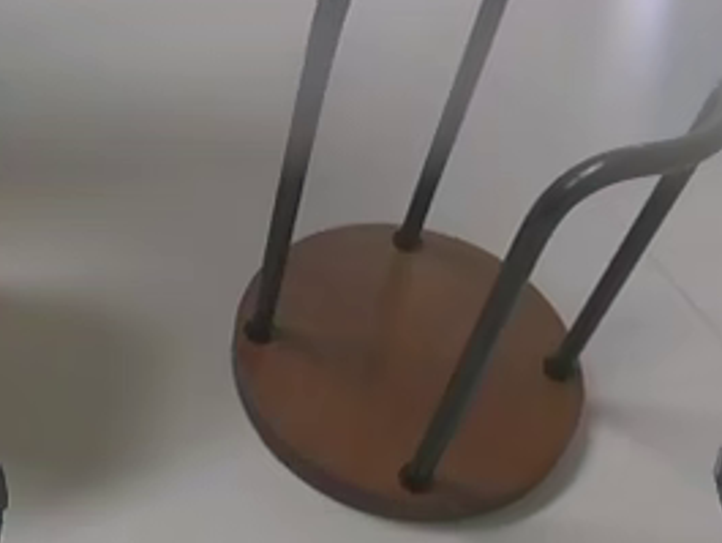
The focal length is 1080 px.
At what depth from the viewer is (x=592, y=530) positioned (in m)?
0.304

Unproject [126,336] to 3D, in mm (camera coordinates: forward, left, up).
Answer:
(312, 69, -19)

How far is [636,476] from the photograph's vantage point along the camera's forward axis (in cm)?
32.0

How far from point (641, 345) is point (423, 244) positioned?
77 millimetres

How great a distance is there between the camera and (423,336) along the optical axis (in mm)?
331

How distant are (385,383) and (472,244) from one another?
68 millimetres

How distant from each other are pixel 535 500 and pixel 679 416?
0.062 m

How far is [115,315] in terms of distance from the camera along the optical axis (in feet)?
1.039

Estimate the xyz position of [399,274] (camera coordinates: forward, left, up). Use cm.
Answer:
(34.6, -1.2, -0.1)

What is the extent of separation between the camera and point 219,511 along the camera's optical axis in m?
0.281

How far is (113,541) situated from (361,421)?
78 millimetres

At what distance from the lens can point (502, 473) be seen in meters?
0.302

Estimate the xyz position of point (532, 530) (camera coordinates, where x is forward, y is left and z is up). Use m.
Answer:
(0.300, -0.048, -0.073)

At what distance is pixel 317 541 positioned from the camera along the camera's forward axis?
11.12 inches

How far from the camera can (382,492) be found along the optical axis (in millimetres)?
289

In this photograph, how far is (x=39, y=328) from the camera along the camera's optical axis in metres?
0.308
